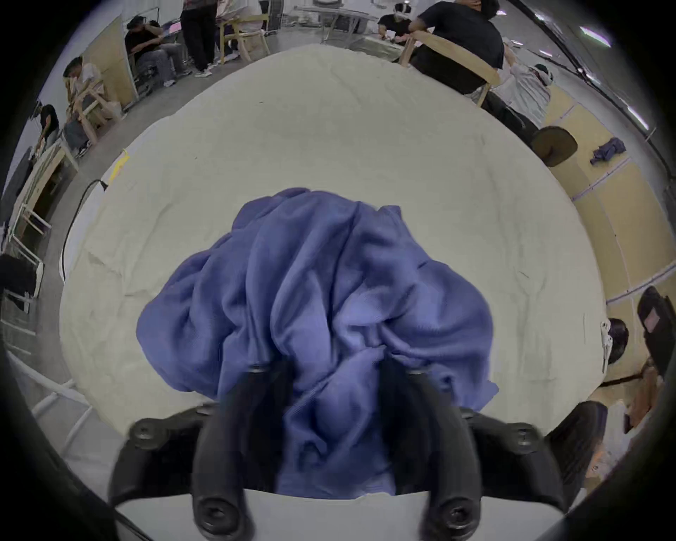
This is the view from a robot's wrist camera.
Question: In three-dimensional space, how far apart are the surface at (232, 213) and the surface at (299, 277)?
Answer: 9.5 centimetres

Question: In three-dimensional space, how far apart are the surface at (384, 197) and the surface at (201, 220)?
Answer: 18.2 centimetres

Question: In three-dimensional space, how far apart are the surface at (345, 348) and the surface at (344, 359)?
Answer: 0.7 centimetres

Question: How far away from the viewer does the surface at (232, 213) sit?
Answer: 15.8 centimetres

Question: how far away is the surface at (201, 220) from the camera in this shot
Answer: 15.0 centimetres

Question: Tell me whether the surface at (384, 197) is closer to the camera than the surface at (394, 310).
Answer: no

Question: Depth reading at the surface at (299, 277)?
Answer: 12.5 centimetres

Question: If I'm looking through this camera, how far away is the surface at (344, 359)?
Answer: 12.0 centimetres

